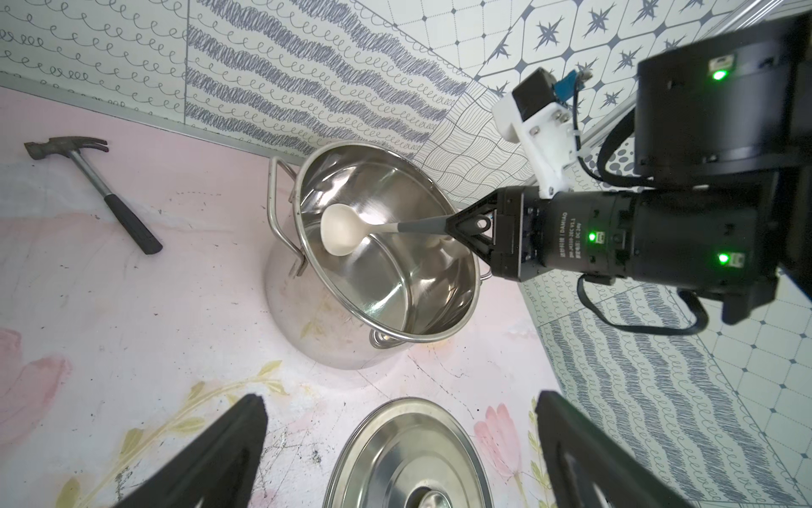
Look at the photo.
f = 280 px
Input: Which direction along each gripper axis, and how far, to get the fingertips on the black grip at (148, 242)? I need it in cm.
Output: It's 29.7 centimetres left, 5.8 centimetres down and 23.9 centimetres forward in the gripper's frame.
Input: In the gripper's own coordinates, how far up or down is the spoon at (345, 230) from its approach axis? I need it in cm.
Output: The gripper's vertical error to the spoon at (345, 230), expressed in its own frame, is 9.9 centimetres down.
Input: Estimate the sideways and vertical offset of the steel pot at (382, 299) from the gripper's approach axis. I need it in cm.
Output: The alignment correction needed for the steel pot at (382, 299) in the gripper's own frame is 3.2 centimetres left and 20.8 centimetres down.
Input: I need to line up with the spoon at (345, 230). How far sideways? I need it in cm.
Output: For the spoon at (345, 230): 9.0 centimetres left.
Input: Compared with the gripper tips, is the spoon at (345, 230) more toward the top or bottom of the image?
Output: The spoon at (345, 230) is closer to the top edge than the gripper tips.
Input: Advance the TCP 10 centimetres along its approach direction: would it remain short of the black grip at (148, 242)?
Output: yes
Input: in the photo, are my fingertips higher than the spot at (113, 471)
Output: Yes.
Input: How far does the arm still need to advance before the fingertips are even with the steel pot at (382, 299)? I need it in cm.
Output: Roughly 33.9 centimetres ahead of the tips.
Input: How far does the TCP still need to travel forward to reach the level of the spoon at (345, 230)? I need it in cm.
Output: 36.6 centimetres.
